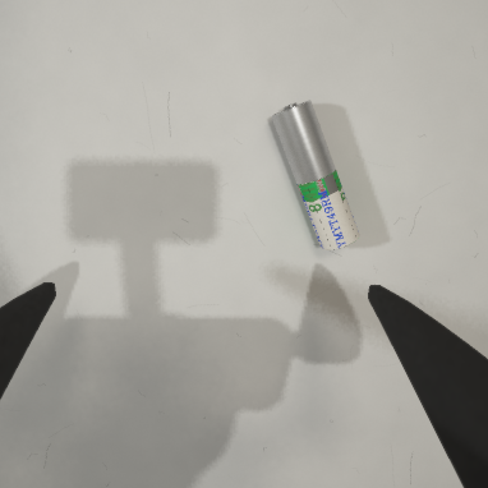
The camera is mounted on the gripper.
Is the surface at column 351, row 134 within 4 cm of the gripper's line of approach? No.
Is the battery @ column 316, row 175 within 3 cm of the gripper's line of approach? No.
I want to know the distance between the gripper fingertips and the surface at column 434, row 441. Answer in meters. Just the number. 0.171
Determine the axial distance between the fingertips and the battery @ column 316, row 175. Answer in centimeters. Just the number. 5.3
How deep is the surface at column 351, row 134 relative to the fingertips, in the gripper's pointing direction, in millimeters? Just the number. 74
